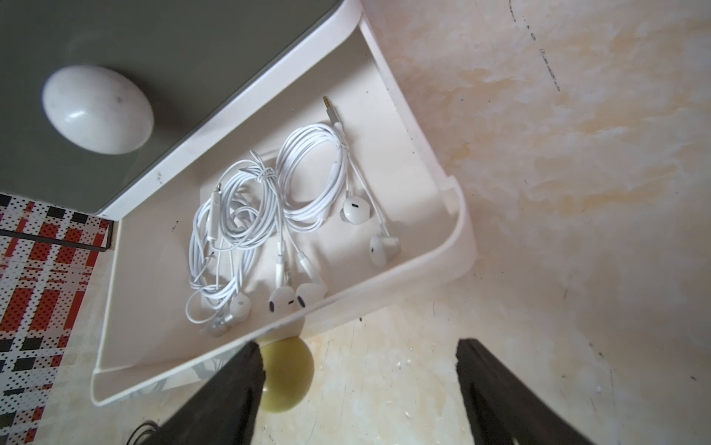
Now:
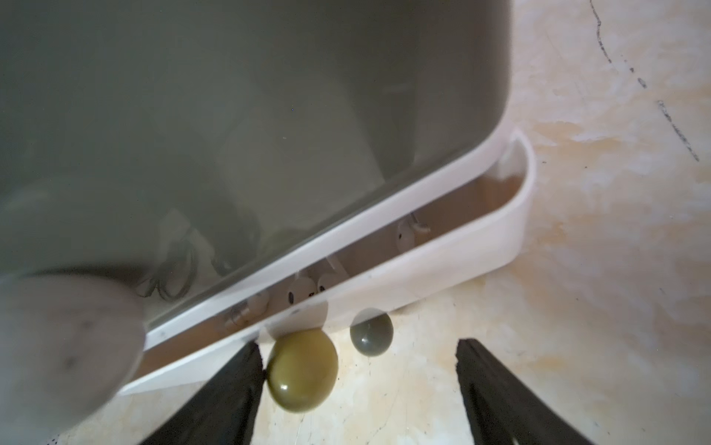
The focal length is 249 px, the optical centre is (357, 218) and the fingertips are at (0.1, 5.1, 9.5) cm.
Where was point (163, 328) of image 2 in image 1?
[159, 168]
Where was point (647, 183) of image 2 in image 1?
[526, 108]
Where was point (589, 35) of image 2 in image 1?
[504, 1]
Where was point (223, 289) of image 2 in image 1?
[201, 127]
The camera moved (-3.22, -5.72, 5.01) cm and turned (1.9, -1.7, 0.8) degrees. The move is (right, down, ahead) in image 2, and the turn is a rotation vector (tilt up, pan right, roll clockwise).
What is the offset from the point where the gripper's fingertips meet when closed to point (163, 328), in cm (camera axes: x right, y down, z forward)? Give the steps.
In image 1: (159, 168)
Lens distortion: small, but non-square pixels can throw off triangulation
Depth ≈ 9.1 cm
Right of the camera ≈ -7.1 cm
Down from the camera ≈ 3.7 cm
Offset = (right, down, depth) − fingertips = (-7.1, 3.7, 9.1) − (0.1, 5.1, 9.5) = (-7.2, -1.4, -0.4) cm
Between the fingers? no
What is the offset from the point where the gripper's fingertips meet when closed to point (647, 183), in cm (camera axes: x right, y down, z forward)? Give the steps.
In image 1: (526, 108)
Lens distortion: small
With the camera's turn undone = (526, 108) rotated by (-1.9, 1.7, -0.8) degrees = (533, 113)
Shift in x = 533 − 647 = -114 px
Pixels from centre = 533 − 357 = 176 px
Depth = (focal length × move right − pixels from centre × move ahead) ÷ shift = (249 × (-3.22) − 176 × 5.01) ÷ (-114) = (-801.78 − 881.76) ÷ (-114) = -1683.54 ÷ (-114) = 14.8 cm
Right of the camera = (x − centre x) × depth ÷ focal length = (647 − 357) × 14.8 ÷ 249 = 17.2 cm
Down from the camera = (y − centre y) × depth ÷ focal length = (183 − 218) × 14.8 ÷ 249 = -2.1 cm
Offset = (right, down, depth) − fingertips = (17.2, -2.1, 14.8) − (0.1, 5.1, 9.5) = (17.1, -7.2, 5.3) cm
Between the fingers? no
